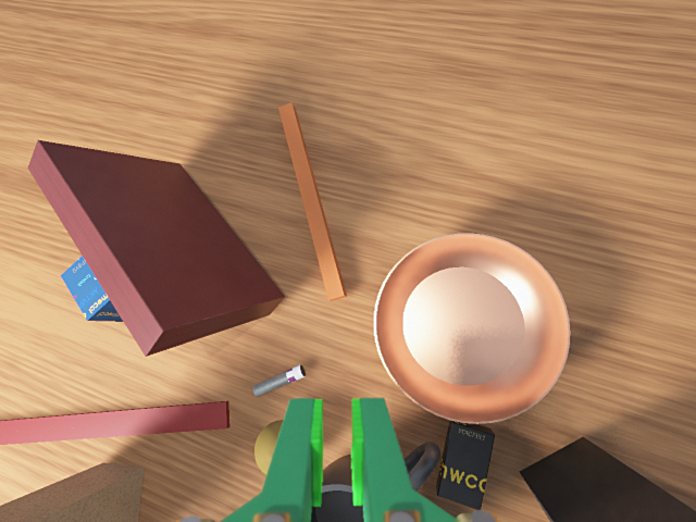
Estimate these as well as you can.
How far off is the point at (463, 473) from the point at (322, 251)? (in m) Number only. 0.19
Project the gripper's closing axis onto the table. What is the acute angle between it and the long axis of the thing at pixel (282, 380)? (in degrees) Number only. 23
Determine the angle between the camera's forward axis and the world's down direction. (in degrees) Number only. 15
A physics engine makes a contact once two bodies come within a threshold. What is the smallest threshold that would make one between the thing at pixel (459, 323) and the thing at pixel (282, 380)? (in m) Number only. 0.07
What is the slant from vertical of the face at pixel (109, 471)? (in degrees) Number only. 0
